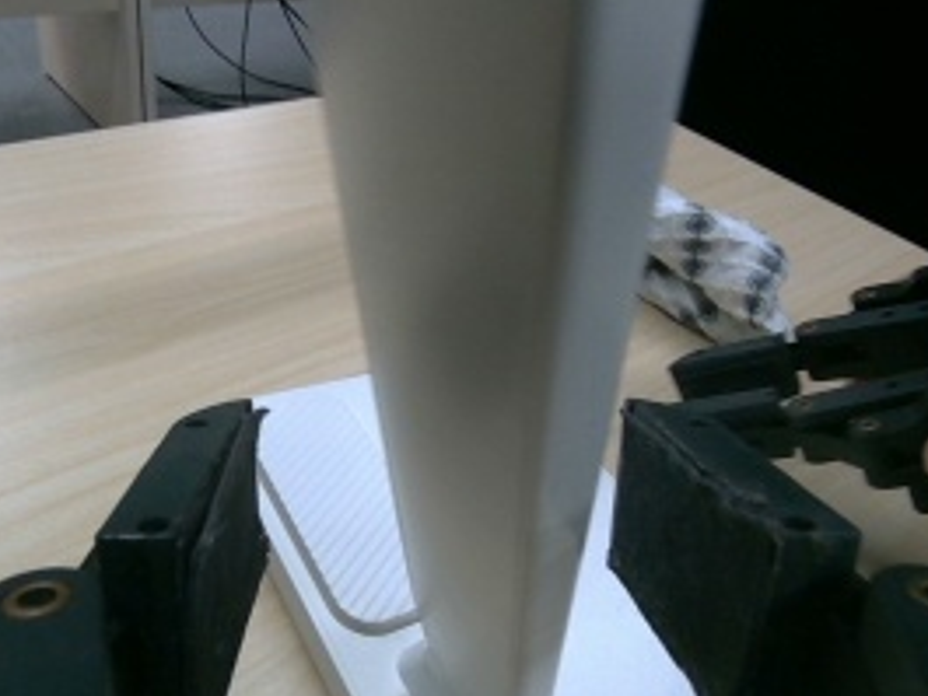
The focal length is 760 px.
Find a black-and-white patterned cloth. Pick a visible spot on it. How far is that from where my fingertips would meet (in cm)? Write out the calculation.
Where the fingertips would meet: pixel (441, 454), depth ≈ 11.4 cm
Black-and-white patterned cloth: pixel (716, 267), depth ≈ 33.4 cm
Ahead = object depth - fingertip depth = 33.4 - 11.4 = 22.0 cm
Right of the fingertips ≈ 14.0 cm
Down from the fingertips ≈ -6.8 cm
Distance = √(ahead² + right² + down²) = √(22.0² + 14.0² + (-6.8)²) = 26.9 cm
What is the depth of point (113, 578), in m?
0.070
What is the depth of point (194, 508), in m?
0.076
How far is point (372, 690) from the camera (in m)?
0.191
